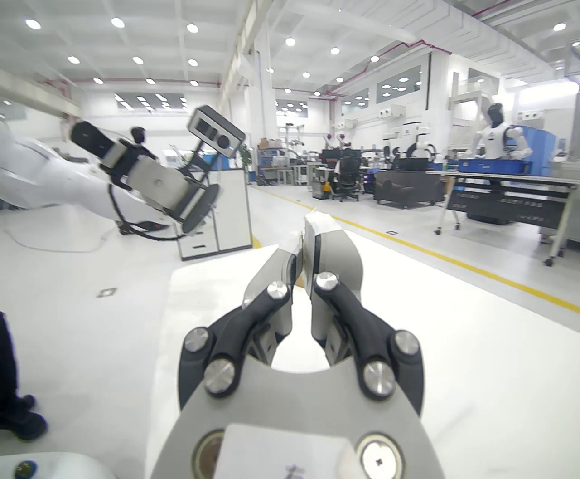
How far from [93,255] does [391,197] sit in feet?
17.149

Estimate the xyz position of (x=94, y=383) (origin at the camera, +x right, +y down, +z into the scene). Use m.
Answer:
(-1.092, 0.833, 1.090)

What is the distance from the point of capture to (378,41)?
195.05 inches

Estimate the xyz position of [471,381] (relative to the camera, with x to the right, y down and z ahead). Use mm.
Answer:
(228, 187, 253)

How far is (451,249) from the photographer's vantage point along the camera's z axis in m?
2.314

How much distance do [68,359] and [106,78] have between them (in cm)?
803.4

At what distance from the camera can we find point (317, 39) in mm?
4864

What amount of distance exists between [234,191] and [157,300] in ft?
4.410

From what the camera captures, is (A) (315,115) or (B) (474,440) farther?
(A) (315,115)

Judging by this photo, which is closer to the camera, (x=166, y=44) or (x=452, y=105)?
(x=166, y=44)

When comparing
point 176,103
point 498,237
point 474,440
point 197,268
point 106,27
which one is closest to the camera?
point 474,440

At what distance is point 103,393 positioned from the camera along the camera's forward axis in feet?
3.425

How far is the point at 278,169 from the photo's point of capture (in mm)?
6680

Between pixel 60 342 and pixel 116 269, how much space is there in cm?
110.5

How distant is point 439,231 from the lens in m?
2.811

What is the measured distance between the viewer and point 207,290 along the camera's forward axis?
508mm

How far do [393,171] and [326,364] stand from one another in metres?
4.978

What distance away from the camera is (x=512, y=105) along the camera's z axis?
518.8cm

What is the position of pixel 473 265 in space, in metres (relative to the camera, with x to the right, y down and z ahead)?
(1.713, 0.300, 1.940)

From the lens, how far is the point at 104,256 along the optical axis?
101.46 inches

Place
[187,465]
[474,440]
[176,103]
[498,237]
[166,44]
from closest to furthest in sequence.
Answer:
[187,465], [474,440], [498,237], [166,44], [176,103]

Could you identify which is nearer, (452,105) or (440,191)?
(440,191)

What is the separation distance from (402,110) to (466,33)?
2.365 m
